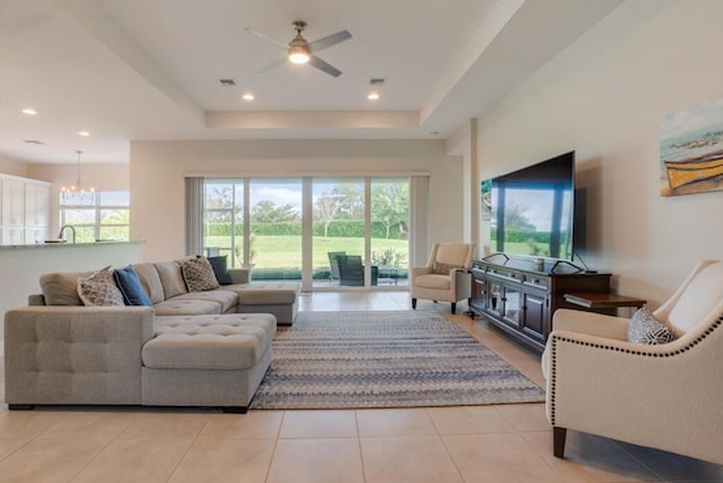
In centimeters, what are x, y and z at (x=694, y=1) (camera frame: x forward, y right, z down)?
(233, 194, -140)

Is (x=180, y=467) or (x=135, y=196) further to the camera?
(x=135, y=196)

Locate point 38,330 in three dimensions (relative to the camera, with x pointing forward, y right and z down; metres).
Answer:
(2.33, -1.94, 0.53)

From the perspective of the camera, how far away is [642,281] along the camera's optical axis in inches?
111

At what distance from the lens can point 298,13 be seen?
3.40 meters

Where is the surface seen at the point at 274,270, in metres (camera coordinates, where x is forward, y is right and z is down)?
(7.26, -1.60, 0.53)

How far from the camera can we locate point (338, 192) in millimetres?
7200

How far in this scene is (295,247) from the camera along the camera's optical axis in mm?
7206

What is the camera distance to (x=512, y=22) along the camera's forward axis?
307cm

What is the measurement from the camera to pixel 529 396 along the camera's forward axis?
2.64m

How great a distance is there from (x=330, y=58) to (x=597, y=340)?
371 cm

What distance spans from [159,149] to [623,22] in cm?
677

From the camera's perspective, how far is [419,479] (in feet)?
5.82

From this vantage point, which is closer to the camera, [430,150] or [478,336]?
[478,336]

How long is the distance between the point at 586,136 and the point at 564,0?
110 centimetres

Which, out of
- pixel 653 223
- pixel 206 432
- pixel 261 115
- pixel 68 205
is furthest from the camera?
pixel 68 205

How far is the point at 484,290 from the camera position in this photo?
4509 millimetres

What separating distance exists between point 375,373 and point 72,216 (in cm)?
935

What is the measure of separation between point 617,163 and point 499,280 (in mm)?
1520

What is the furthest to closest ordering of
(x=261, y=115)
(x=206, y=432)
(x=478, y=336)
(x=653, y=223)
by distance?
(x=261, y=115) > (x=478, y=336) > (x=653, y=223) > (x=206, y=432)

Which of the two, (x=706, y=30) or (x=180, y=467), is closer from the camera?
(x=180, y=467)

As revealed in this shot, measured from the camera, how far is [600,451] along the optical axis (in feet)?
6.69

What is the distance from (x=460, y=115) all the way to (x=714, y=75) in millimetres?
3540
